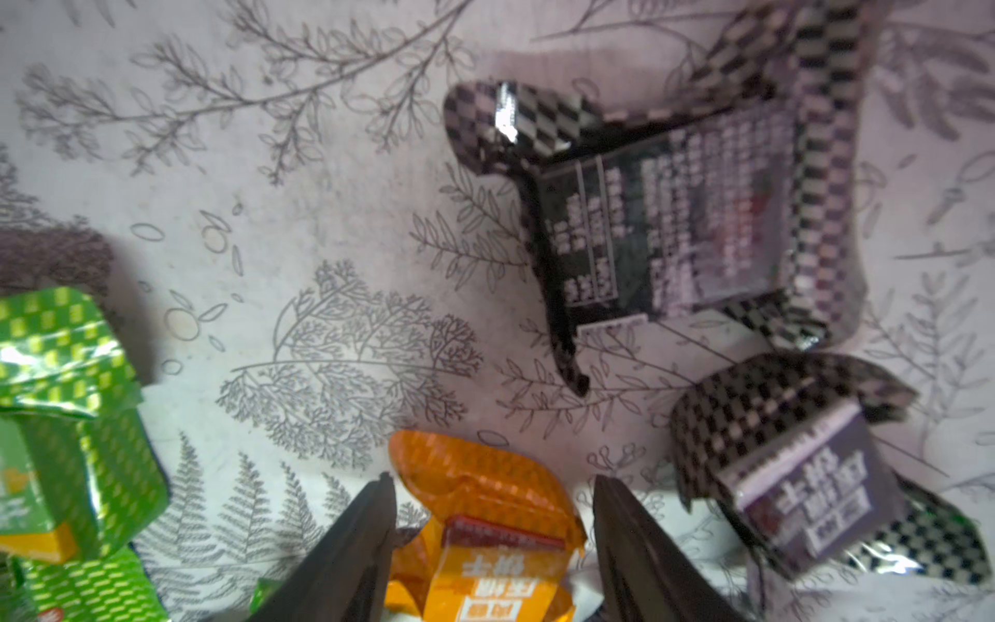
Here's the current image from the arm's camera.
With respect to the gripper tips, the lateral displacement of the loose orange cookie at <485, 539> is 0.2 cm to the left.
